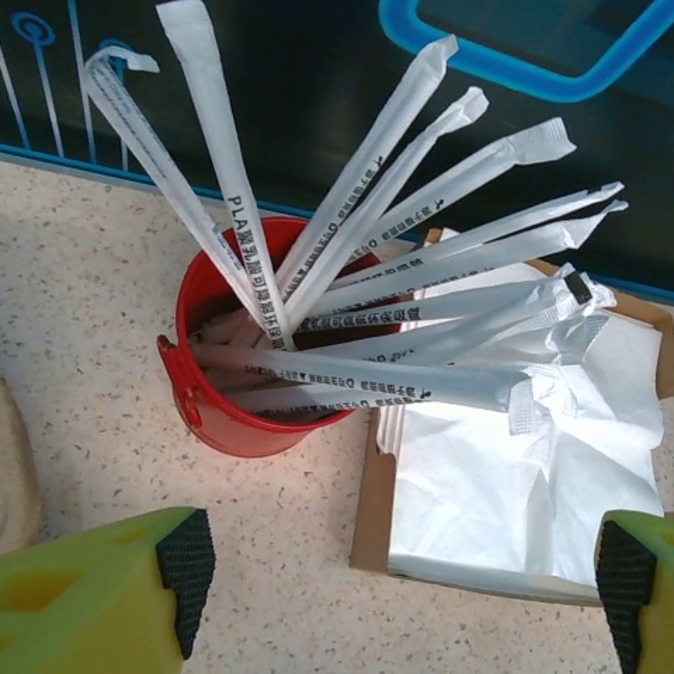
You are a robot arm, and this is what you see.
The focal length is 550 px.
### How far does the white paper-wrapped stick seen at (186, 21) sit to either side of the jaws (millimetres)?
Left 70 millimeters.

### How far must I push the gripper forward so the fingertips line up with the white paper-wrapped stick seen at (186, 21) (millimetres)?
131 millimeters.

